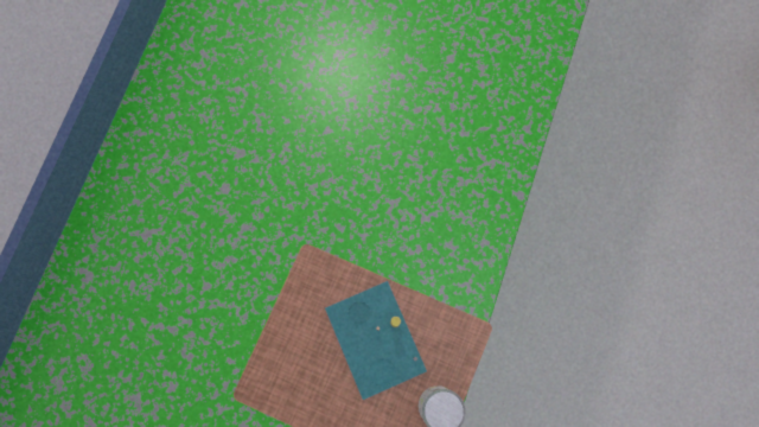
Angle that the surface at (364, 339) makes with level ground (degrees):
0
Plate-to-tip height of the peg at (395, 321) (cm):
5.3
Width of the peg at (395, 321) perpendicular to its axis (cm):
1.6
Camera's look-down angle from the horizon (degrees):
78
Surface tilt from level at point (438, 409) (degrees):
0
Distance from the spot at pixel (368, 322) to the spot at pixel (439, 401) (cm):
20.2
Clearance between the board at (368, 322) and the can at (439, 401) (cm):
2.6
